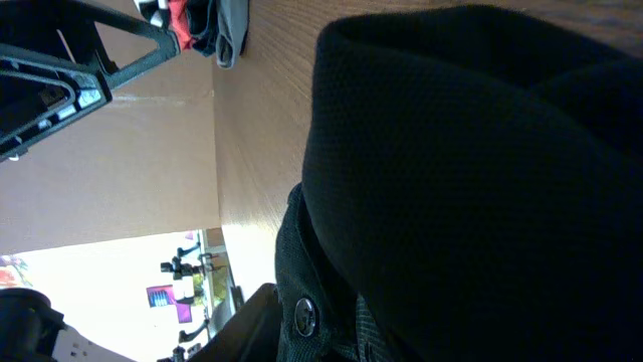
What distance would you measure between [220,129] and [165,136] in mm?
204

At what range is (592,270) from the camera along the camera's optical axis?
0.184ft

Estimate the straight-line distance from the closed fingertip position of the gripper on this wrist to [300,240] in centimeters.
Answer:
1.8

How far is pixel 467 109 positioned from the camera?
5.9cm

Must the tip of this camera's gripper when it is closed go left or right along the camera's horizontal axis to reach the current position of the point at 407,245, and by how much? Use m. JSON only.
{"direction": "right", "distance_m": 0.017}

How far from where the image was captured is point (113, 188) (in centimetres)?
85.3

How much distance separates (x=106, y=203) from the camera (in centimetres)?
86.0

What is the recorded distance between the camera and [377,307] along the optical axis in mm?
70

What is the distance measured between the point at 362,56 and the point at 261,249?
0.40 metres

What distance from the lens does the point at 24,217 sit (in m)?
0.79

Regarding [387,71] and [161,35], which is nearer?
[387,71]

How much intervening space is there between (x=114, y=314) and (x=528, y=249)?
2860 millimetres

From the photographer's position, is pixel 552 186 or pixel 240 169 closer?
pixel 552 186

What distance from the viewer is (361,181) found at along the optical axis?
6.5 centimetres

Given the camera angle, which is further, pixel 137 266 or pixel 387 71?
pixel 137 266

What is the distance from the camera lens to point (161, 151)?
86.7cm

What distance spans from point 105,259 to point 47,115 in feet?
8.02

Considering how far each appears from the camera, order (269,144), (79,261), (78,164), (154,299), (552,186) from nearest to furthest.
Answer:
(552,186) < (269,144) < (78,164) < (79,261) < (154,299)

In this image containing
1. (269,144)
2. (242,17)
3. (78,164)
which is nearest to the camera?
(269,144)

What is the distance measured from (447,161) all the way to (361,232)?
0.87 inches

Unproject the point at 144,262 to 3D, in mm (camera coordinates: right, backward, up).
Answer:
(-1208, -2244, -573)

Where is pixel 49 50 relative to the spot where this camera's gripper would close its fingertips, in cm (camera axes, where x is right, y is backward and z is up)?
(-17.6, -11.7, 12.0)

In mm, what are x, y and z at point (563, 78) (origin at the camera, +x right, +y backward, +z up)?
(55, -73, 23)

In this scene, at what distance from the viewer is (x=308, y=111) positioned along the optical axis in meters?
0.23

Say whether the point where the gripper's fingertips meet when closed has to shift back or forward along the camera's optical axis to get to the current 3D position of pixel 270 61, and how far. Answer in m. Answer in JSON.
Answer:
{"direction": "forward", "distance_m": 0.217}

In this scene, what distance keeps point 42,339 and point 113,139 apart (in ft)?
1.93

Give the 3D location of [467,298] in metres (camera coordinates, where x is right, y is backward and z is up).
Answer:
(0.027, -0.059, -0.022)
